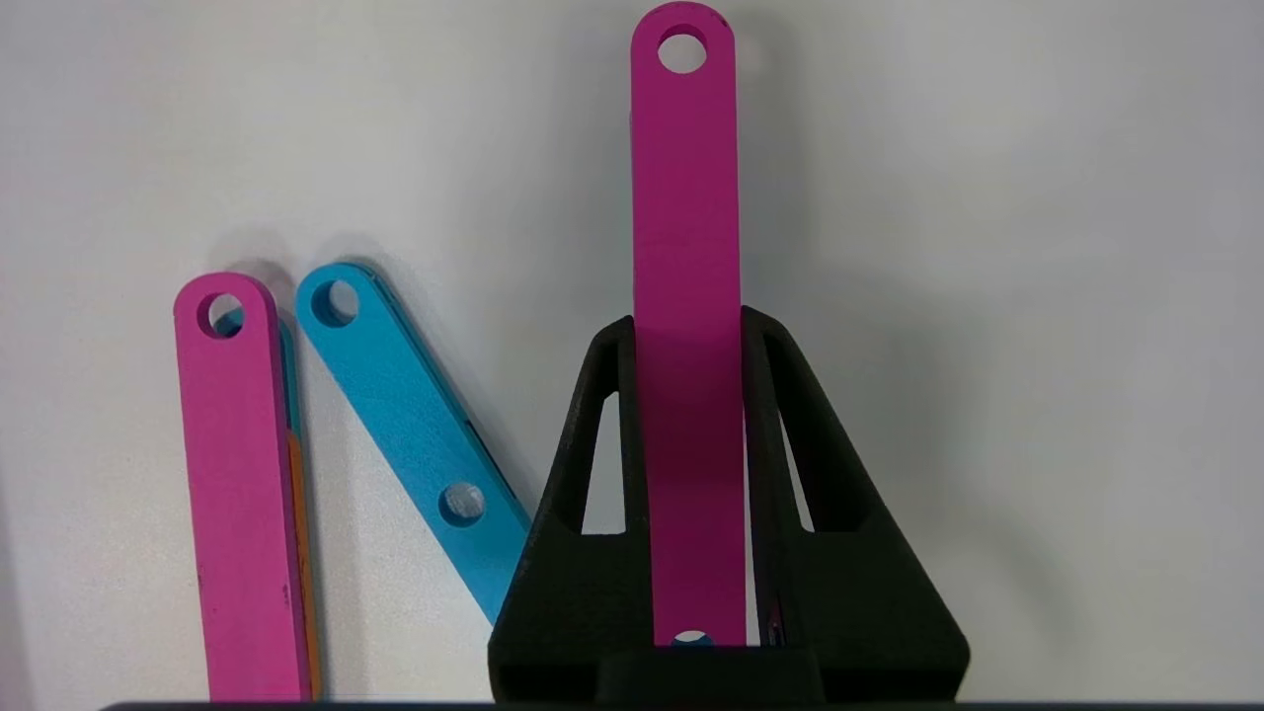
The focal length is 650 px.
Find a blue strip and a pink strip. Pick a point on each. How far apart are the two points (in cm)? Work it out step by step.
Blue strip: at (415, 445), depth ≈ 13.8 cm
Pink strip: at (242, 494), depth ≈ 13.4 cm
Gap across the image ≈ 3.7 cm
Depth gap = 13.8 − 13.4 = 0.4 cm
Straight-line distance = √(gap across the image² + depth gap²) = √(3.7² + 0.4²) = 3.7 cm
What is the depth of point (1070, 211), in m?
0.14
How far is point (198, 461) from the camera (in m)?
0.13
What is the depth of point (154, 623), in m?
0.15
